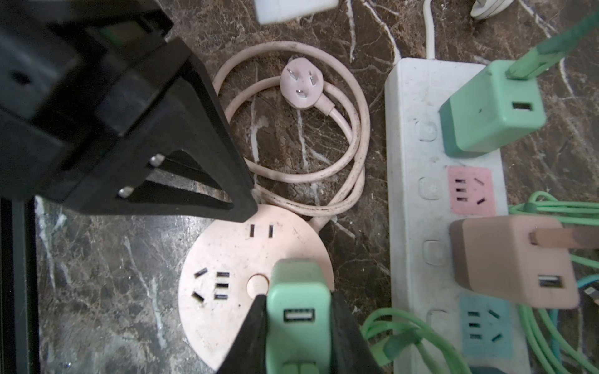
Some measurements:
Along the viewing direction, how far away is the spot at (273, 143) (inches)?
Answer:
7.2 inches
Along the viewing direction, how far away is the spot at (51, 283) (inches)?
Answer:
6.2 inches
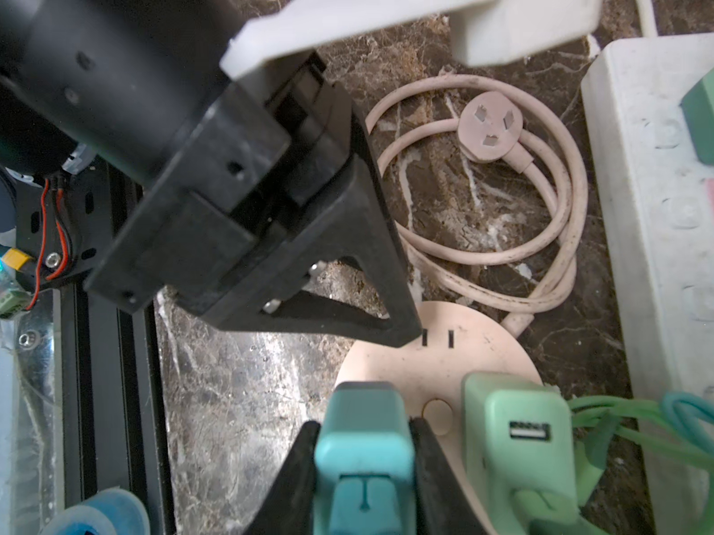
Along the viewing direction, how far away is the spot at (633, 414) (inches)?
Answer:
4.8 inches
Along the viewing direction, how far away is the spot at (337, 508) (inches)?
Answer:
2.6 inches
